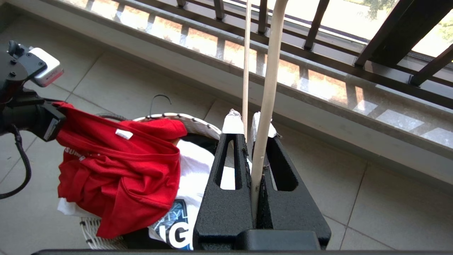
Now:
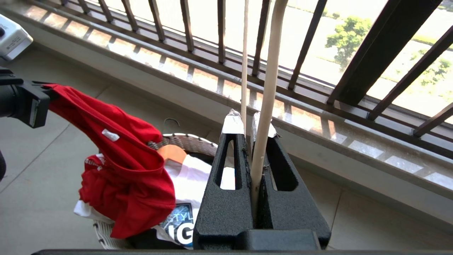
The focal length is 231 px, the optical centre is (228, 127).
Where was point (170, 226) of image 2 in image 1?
[161, 227]
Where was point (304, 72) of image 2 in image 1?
[326, 24]
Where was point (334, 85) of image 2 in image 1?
[366, 40]
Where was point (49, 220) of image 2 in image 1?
[56, 201]
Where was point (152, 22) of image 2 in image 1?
out of view
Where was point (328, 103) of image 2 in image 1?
[357, 65]
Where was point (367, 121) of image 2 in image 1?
[408, 87]
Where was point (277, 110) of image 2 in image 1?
[290, 76]
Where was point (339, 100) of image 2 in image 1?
[372, 60]
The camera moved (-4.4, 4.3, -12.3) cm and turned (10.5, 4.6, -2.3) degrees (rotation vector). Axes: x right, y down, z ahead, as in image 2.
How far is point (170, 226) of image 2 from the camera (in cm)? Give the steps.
In image 1: (161, 227)
Lens distortion: small
Without the rotation = (161, 227) rotated by (-10.5, -4.6, 2.3) degrees = (126, 283)
Disparity in y = 283 - 226 = 57 px
Pixels from centre = 283 - 127 = 156 px
Depth = (focal length * move down - pixels from centre * move ahead) / disparity = (231 * 4.3 - 156 * (-12.3)) / 57 = (993.3 - (-1918.8)) / 57 = 2912.1 / 57 = 51.1 cm
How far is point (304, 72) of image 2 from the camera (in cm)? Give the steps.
In image 1: (326, 24)
Lens distortion: small
Without the rotation = (326, 24) rotated by (-10.5, -4.6, 2.3) degrees = (303, 77)
Disparity in y = 77 - 72 = 5 px, too small to triangulate
Depth by eye ≈ 75.4 cm
